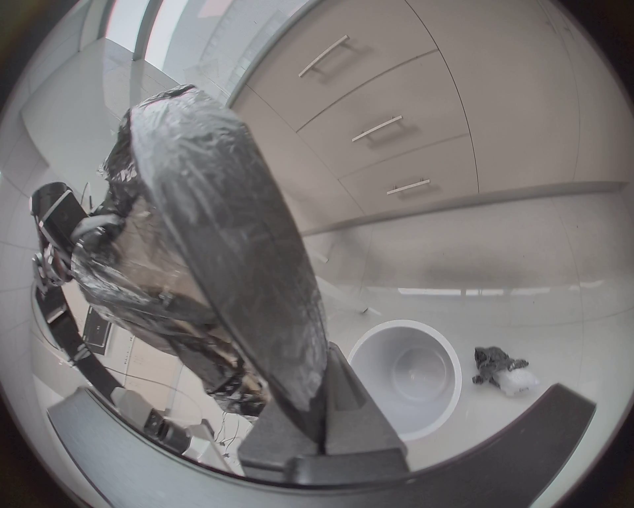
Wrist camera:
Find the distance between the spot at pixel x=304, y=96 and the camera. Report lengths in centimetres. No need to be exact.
about 36 centimetres
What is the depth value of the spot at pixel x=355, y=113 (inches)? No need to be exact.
about 14 inches
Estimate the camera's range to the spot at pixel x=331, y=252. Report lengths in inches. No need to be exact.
about 37 inches
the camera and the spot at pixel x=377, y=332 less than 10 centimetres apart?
no
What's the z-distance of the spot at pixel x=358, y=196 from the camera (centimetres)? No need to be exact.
about 65 centimetres
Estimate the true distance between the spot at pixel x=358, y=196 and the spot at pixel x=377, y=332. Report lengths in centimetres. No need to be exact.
about 50 centimetres
